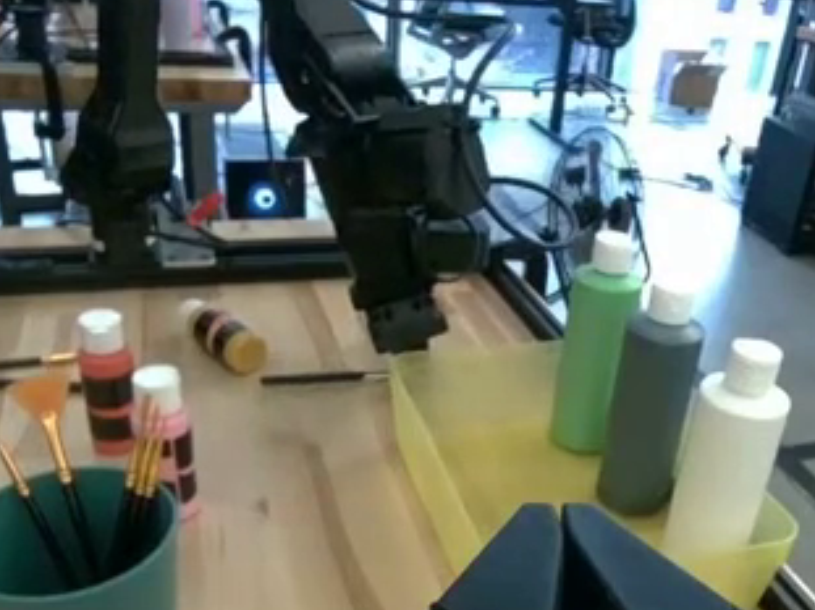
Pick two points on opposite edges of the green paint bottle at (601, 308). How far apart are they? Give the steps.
Physical span ≈ 16.4 cm
Edges: (568, 447), (620, 234)
Apparent span = √((620 − 568)² + (447 − 234)²) = 219 px
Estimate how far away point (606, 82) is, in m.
5.02
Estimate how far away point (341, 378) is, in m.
0.71
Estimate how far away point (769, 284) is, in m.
3.27
